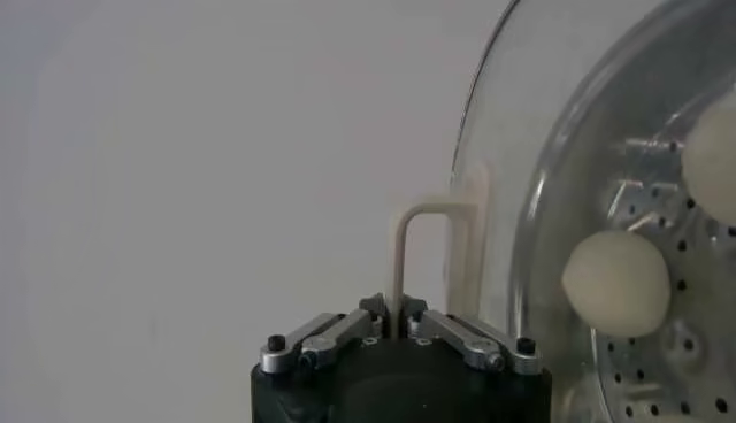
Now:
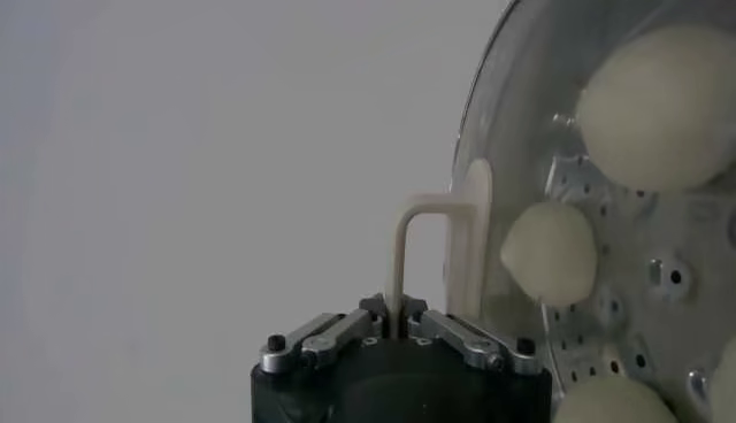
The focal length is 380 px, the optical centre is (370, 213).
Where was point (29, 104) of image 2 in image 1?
[84, 80]
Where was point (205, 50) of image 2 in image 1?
[265, 42]
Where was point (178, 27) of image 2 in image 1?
[241, 18]
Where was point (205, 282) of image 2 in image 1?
[235, 273]
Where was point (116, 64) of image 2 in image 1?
[174, 49]
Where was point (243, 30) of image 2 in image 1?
[305, 27]
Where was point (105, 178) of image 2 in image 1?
[148, 160]
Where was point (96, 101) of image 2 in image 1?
[149, 84]
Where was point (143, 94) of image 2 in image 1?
[197, 81]
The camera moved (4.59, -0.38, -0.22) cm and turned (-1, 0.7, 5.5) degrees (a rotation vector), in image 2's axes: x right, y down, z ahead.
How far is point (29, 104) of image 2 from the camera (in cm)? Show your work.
In image 1: (84, 80)
Lens distortion: small
With the camera's turn undone = (84, 80) rotated by (1, -0.7, -5.5) degrees = (63, 100)
Shift in x = 63 - 29 = 34 px
Pixels from centre = 63 - 370 = -307 px
Depth = (focal length · move right - pixels from centre · move ahead) / shift = (380 · 4.59 - (-307) · (-0.22)) / 34 = (1744.2 - 67.54) / 34 = 1676.66 / 34 = 49.3 cm
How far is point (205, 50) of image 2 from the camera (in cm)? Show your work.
In image 1: (265, 42)
Lens distortion: small
With the camera's turn undone = (265, 42) rotated by (1, -0.7, -5.5) degrees = (243, 45)
Shift in x = 243 - 205 = 38 px
Pixels from centre = 243 - 370 = -127 px
Depth = (focal length · move right - pixels from centre · move ahead) / shift = (380 · 4.59 - (-127) · (-0.22)) / 38 = (1744.2 - 27.94) / 38 = 1716.26 / 38 = 45.2 cm
